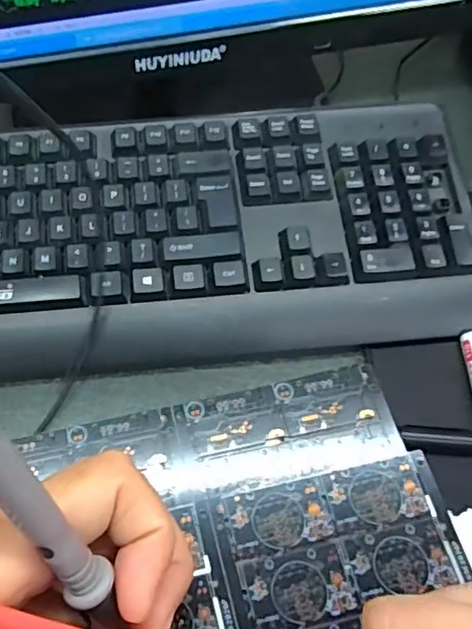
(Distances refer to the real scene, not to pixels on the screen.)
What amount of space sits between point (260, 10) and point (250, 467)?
0.267m

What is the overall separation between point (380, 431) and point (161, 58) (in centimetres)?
25.5

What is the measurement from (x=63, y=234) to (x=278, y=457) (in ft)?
0.643

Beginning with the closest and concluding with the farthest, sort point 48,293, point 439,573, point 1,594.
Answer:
point 1,594
point 439,573
point 48,293

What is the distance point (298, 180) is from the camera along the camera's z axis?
0.372 metres

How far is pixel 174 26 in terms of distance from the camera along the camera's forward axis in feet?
1.124

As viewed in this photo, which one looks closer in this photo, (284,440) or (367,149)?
(284,440)

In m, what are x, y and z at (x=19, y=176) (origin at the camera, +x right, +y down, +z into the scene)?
(-0.136, -0.086, 0.352)

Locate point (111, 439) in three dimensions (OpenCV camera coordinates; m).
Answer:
(-0.050, 0.049, 0.225)

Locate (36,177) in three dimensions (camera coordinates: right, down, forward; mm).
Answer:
(-125, -86, 353)

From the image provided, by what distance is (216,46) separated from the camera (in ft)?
1.176

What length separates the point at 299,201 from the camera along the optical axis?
37.0cm

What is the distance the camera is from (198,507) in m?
0.215

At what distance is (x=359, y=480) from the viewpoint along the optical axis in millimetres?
224

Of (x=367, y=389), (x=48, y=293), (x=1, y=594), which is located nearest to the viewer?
(x=1, y=594)

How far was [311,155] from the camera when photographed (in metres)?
0.378

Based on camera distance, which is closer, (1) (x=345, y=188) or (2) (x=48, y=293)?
(2) (x=48, y=293)

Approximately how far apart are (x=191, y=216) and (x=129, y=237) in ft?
0.130

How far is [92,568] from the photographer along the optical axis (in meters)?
0.148

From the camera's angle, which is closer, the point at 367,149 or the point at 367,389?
the point at 367,389

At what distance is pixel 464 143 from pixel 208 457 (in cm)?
36.5

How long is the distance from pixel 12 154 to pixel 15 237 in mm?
58

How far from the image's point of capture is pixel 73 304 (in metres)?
0.333
